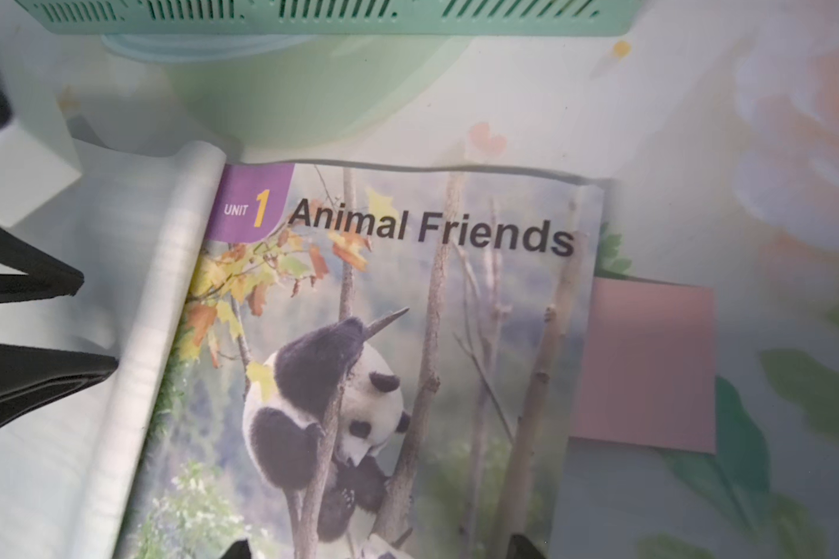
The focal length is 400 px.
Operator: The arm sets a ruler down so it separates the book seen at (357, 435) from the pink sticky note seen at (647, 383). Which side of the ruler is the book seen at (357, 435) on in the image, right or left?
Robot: Left.
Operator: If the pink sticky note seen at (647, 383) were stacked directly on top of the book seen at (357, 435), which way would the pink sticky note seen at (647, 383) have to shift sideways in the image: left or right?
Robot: Left.
